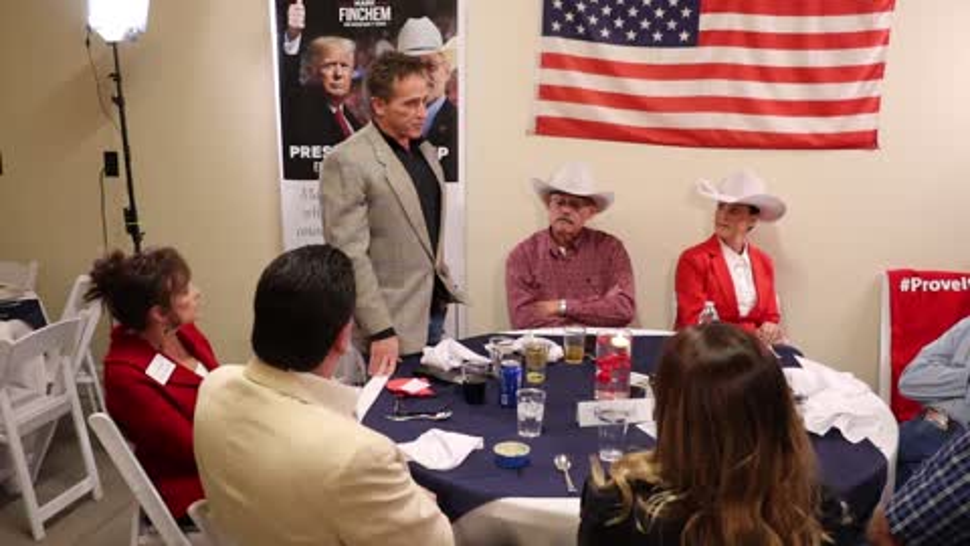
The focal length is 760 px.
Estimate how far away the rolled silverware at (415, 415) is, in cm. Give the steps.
Edge pixels: (386, 417), (452, 415)
Actual size ~ 16.0 cm
Size in pixels = sqrt((452 - 386)**2 + (417 - 415)**2) = 66 px
Distance from the camera = focal length * actual size / size in pixels = 760 * 16.0 / 66 = 184.2 cm
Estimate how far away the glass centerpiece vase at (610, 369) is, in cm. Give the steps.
Edge pixels: (613, 331), (612, 399)
Actual size ~ 17.5 cm
Size in pixels = sqrt((613 - 612)**2 + (399 - 331)**2) = 68 px
Distance from the camera = focal length * actual size / size in pixels = 760 * 17.5 / 68 = 195.6 cm
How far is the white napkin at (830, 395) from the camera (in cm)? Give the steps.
Edge pixels: (784, 371), (888, 407)
Actual size ~ 26.7 cm
Size in pixels = sqrt((888 - 784)**2 + (407 - 371)**2) = 110 px
Distance from the camera = focal length * actual size / size in pixels = 760 * 26.7 / 110 = 184.5 cm
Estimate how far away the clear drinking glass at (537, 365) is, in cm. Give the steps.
Edge pixels: (536, 337), (534, 387)
Actual size ~ 13.5 cm
Size in pixels = sqrt((536 - 534)**2 + (387 - 337)**2) = 50 px
Distance from the camera = focal length * actual size / size in pixels = 760 * 13.5 / 50 = 205.2 cm
